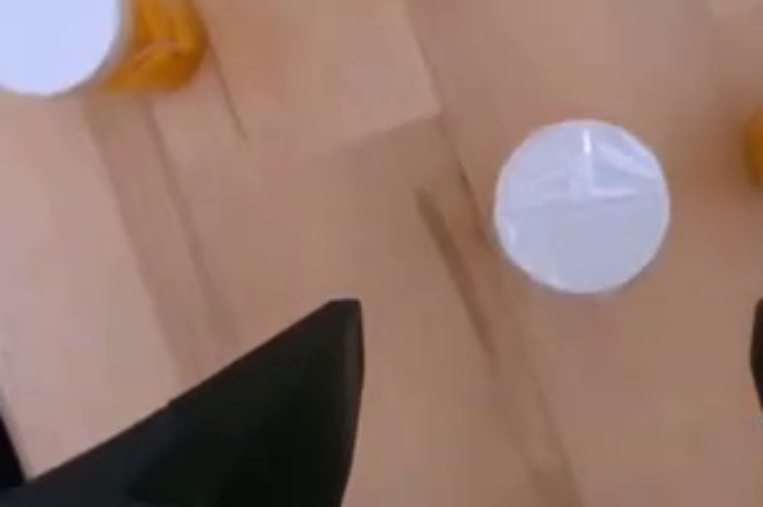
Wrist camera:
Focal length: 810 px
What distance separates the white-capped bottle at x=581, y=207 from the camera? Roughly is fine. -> around 8 in
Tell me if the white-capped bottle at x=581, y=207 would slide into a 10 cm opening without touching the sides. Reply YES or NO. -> YES
